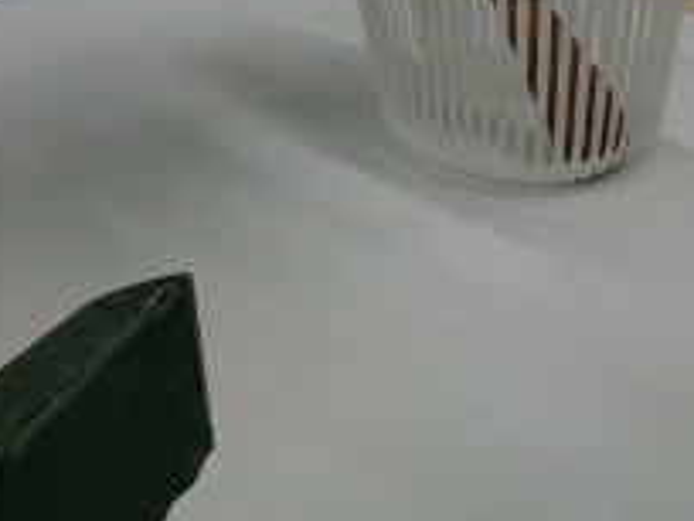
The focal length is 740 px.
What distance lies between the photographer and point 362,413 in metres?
0.21

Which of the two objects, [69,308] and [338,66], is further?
[338,66]

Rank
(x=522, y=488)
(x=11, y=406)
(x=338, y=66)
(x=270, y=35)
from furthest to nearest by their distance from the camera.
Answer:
(x=270, y=35)
(x=338, y=66)
(x=522, y=488)
(x=11, y=406)

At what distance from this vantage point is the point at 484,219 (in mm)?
275

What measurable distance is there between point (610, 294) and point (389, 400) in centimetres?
8.2

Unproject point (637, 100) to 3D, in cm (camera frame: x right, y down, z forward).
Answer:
(11.0, -6.1, 26.5)

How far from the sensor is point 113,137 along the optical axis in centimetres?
36.5

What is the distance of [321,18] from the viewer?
45.6cm

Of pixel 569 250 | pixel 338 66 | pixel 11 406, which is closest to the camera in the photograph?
pixel 11 406

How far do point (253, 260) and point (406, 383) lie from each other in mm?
84

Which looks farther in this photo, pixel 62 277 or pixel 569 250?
pixel 62 277

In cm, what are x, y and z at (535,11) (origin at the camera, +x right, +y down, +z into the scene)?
(6.3, -8.3, 23.9)

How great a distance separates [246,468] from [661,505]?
10.8 cm

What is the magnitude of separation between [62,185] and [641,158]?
24.3 centimetres

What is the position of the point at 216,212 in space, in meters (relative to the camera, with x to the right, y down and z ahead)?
(-0.050, -0.019, 0.304)

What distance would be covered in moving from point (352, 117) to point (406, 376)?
166 mm

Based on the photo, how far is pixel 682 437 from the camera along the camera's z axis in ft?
0.61

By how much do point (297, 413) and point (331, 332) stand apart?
0.109 feet

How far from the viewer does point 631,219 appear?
0.26 m

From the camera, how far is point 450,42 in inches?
10.14

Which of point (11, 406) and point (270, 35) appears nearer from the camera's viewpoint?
point (11, 406)

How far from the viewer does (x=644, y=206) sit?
0.27m

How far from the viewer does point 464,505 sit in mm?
184
